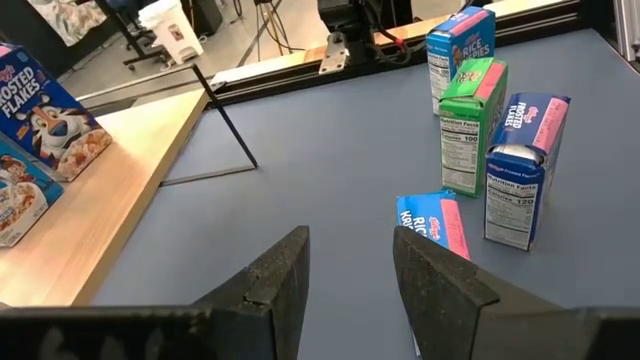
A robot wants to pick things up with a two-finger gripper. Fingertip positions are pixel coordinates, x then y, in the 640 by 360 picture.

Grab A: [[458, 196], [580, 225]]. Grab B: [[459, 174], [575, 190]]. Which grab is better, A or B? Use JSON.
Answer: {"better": "B", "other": "misses"}

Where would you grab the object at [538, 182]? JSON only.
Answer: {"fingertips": [[482, 145], [572, 157]]}

